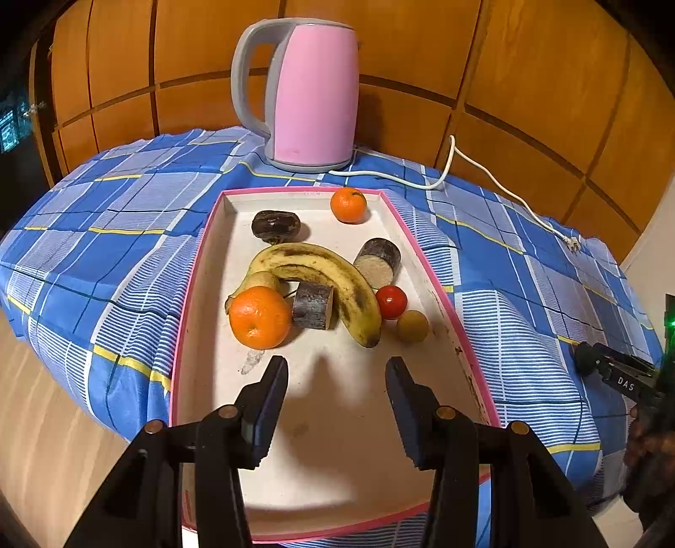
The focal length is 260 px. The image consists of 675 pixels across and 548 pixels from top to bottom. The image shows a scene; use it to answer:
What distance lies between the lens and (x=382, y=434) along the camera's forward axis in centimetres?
14.3

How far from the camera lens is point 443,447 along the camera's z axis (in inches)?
2.45

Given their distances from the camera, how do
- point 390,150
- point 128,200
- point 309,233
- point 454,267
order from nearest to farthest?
point 454,267
point 309,233
point 128,200
point 390,150

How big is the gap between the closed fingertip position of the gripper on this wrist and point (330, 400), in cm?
4.0

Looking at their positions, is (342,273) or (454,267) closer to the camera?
(342,273)

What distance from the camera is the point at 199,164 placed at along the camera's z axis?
353 mm

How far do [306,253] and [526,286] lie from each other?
0.288 metres

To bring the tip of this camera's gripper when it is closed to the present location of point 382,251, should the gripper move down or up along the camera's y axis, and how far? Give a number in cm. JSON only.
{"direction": "up", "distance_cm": 6.9}

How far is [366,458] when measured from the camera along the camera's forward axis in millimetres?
132

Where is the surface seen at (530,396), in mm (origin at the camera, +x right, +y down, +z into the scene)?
(170, 89, 165)

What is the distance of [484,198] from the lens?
0.423 metres

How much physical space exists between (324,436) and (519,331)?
18.3cm

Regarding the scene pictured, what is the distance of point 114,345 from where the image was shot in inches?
5.83

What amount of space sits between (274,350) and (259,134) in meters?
0.311

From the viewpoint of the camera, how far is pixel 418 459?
0.207ft

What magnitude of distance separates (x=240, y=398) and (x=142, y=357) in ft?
0.391

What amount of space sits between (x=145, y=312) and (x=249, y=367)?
0.106m

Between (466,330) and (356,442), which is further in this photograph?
(466,330)

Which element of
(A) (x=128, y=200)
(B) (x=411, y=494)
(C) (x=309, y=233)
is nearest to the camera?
(B) (x=411, y=494)

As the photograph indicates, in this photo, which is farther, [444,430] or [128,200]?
[128,200]

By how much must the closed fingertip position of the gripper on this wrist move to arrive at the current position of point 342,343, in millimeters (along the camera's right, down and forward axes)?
(5, 1, 52)

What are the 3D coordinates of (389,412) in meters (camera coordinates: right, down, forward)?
(0.035, 0.077, 0.153)

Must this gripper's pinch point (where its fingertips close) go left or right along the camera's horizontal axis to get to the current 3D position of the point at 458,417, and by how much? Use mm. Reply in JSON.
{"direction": "right", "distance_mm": 40}

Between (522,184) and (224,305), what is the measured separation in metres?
0.635

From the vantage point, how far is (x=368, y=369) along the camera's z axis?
0.564 feet

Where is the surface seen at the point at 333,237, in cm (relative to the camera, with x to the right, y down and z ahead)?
(-0.3, -5.8, 26.0)

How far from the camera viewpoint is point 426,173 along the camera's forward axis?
1.426 feet
